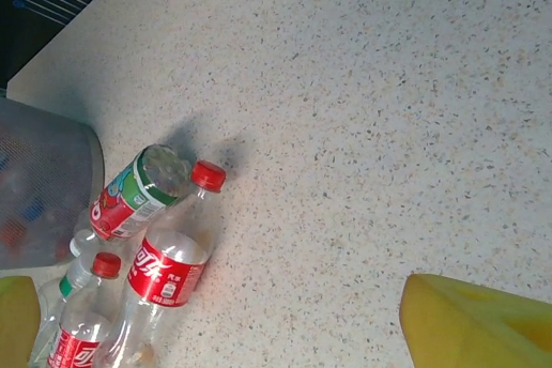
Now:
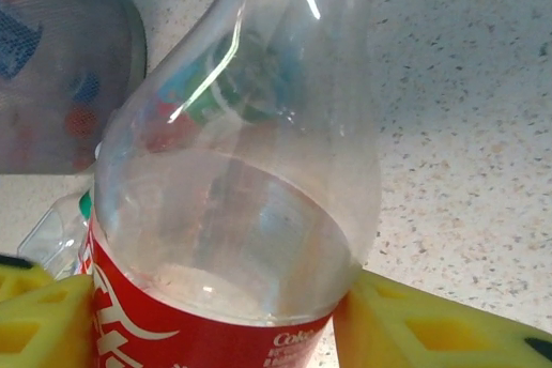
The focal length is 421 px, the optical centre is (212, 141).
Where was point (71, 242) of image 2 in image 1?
[53, 317]
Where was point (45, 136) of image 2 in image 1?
[32, 236]
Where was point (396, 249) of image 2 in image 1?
[261, 286]
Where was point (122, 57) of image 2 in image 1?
[88, 171]
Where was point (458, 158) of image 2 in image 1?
[285, 223]
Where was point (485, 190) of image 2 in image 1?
[299, 241]
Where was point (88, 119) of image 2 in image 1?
[64, 220]
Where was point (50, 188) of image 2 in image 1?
[38, 280]
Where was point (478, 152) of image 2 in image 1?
[294, 218]
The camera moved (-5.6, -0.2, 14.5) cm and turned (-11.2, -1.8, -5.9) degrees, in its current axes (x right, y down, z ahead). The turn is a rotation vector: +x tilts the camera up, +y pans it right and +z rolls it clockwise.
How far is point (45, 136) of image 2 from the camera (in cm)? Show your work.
In image 1: (32, 236)
Lens distortion: small
With the camera's turn undone = (32, 236) rotated by (11.2, 1.8, 5.9) degrees = (47, 134)
Parallax in x = 47 − 45 = 2 px, too small to triangulate
Depth by eye ≈ 36.6 cm
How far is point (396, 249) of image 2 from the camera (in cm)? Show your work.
In image 1: (261, 286)
Lens distortion: small
With the camera's turn undone = (261, 286) rotated by (11.2, 1.8, 5.9) degrees = (261, 204)
Parallax in x = 261 − 396 = -135 px
Pixels from centre = 261 − 212 = 49 px
Depth = (focal length × move right − pixels from centre × move ahead) / parallax = (421 × (-5.6) − 49 × 14.5) / (-135) = (-2357.6 − 710.5) / (-135) = -3068.1 / (-135) = 22.7 cm
